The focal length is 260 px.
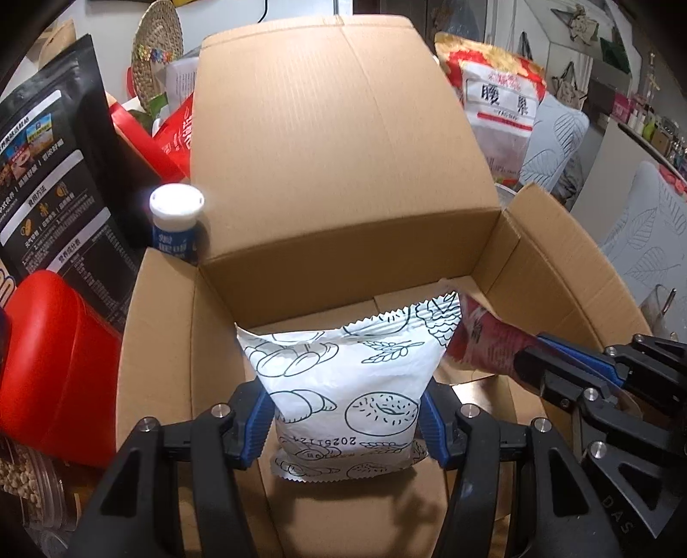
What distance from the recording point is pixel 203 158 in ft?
0.48

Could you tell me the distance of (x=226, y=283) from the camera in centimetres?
16.7

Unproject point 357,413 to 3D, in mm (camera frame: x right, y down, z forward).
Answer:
(5, 43, 86)

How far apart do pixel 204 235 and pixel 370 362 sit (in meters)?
0.13

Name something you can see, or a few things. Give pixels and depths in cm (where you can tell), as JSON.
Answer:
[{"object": "open cardboard box", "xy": [554, 266], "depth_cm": 14.4}, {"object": "red container", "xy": [52, 365]}, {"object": "white packet", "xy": [344, 386], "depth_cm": 8.5}, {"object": "white-capped bottle", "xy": [176, 219], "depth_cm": 11.8}, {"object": "black pouch", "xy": [47, 172]}, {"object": "red packet", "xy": [481, 344], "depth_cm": 12.8}]

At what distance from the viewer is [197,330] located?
130 mm

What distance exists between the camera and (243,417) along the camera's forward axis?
0.07 meters

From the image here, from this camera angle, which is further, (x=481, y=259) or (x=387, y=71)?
(x=481, y=259)

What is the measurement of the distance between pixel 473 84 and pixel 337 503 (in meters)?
0.42

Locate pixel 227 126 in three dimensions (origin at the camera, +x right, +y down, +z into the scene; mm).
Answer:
(-83, -117, 150)

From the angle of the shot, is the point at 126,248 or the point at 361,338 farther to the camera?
the point at 126,248

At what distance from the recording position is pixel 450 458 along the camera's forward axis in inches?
2.39

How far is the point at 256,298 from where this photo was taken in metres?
0.19

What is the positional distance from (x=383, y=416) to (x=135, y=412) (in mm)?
98

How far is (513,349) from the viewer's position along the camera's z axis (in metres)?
0.11

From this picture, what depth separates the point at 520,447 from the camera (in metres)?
0.06

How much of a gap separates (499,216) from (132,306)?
0.843 feet

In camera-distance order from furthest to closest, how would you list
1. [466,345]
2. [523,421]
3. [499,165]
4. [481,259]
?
[499,165] → [481,259] → [523,421] → [466,345]
